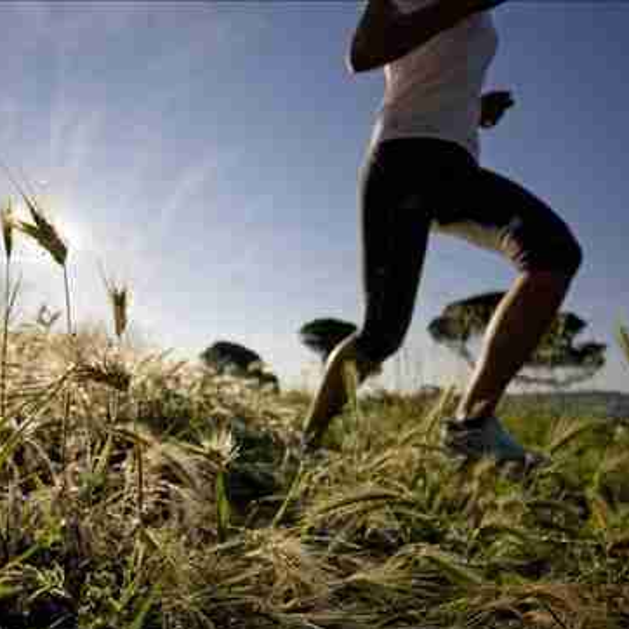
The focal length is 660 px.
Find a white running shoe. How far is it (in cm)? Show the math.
Location: (485, 443)
Edge pixels: (442, 433), (542, 457)
Span in the image = sqrt((542 - 442)**2 + (457 - 433)**2) = 103 px
Actual span ~ 25.1 cm
Depth = focal length * actual span / span in the image = 660 * 25.1 / 103 = 160.8 cm
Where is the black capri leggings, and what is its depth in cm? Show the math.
Location: (457, 212)
Edge pixels: (364, 258), (530, 193)
Span in the image = sqrt((530 - 364)**2 + (258 - 193)**2) = 178 px
Actual span ~ 42.7 cm
Depth = focal length * actual span / span in the image = 660 * 42.7 / 178 = 158.3 cm
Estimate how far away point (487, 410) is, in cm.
161.6
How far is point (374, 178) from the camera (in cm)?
161.9
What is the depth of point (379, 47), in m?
1.459
